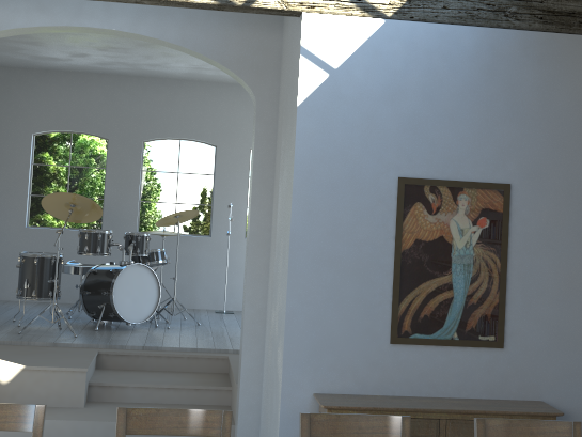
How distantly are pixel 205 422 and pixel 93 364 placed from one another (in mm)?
4674

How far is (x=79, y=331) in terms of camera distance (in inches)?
378

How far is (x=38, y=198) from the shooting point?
12.1 meters

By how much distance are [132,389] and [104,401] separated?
25 cm

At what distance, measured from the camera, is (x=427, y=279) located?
602 cm

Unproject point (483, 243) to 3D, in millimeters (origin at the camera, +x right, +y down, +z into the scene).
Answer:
(1228, 155, 6059)

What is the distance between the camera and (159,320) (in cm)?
1091

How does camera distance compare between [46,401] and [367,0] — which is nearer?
[367,0]

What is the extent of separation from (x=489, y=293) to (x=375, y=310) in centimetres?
75

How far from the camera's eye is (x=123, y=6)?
277 inches

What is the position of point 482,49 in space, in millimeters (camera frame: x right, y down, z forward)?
(1235, -1089, 6046)

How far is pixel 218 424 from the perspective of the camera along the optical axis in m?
3.92

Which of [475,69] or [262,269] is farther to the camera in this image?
[262,269]

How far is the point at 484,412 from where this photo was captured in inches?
224

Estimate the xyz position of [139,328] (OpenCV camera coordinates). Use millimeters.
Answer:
(-1593, 1150, 10076)

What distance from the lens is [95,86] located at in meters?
12.1

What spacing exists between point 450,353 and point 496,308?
41 cm

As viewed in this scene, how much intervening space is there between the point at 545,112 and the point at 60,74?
7601mm

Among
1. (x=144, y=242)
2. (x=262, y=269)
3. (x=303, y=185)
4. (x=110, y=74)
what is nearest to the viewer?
(x=303, y=185)

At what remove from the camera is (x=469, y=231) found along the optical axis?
238 inches

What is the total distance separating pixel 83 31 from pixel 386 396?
140 inches

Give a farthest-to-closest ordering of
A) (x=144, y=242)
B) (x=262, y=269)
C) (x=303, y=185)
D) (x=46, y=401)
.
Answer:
(x=144, y=242) > (x=46, y=401) > (x=262, y=269) > (x=303, y=185)

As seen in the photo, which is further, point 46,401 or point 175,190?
point 175,190
